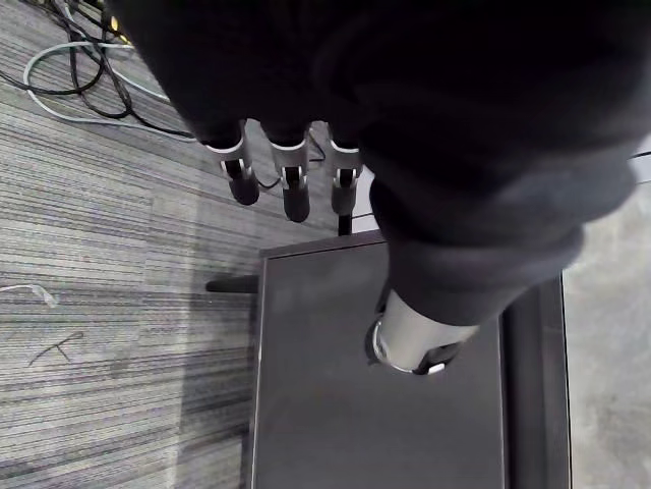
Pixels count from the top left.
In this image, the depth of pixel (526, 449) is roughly 23.1cm.
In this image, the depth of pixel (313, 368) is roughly 37.7cm.
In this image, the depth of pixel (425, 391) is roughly 28.4cm.
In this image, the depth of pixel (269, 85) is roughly 7.2cm.
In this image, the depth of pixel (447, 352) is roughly 11.4cm.
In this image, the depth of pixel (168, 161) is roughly 53.4cm.
